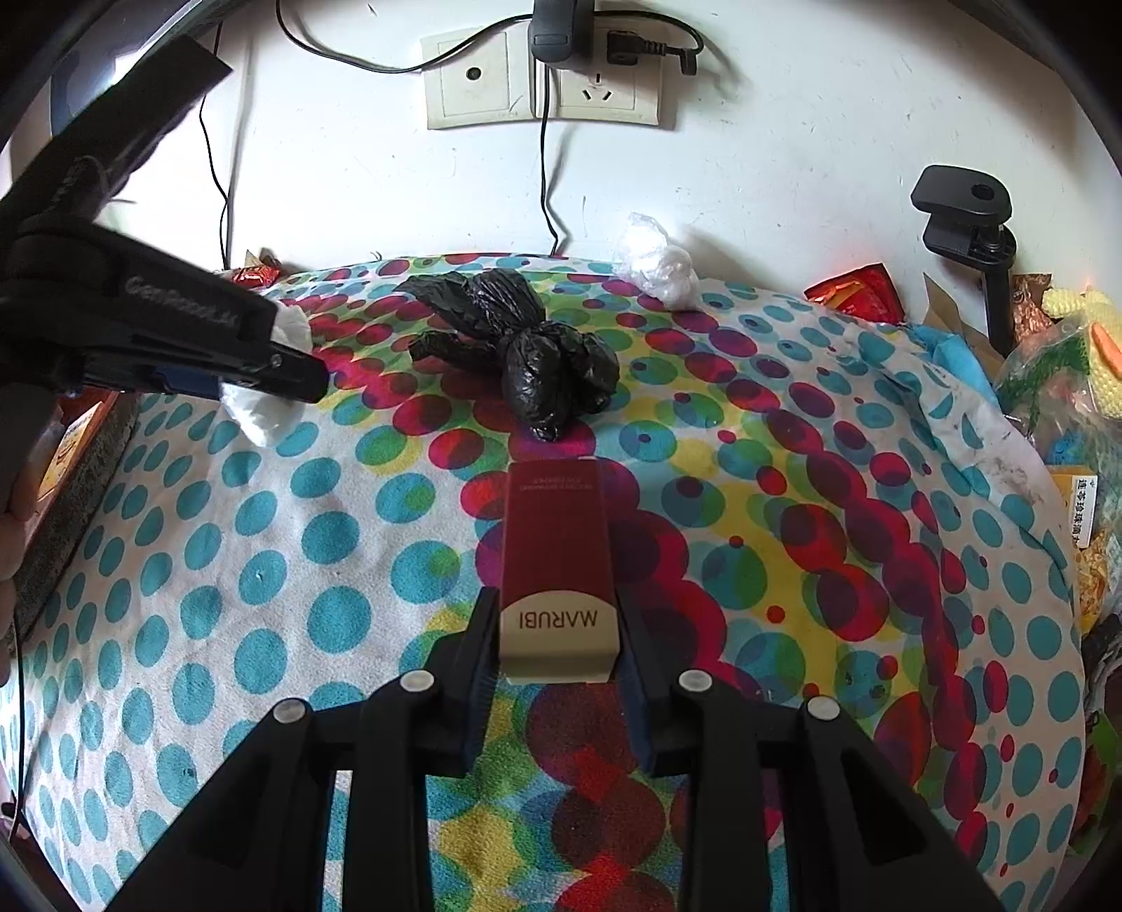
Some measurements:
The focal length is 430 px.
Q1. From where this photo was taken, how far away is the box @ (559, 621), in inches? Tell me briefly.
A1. Relative to the camera, the box @ (559, 621) sits at a depth of 3.9 in.

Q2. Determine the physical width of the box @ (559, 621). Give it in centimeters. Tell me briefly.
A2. The box @ (559, 621) measures 2.7 cm across.

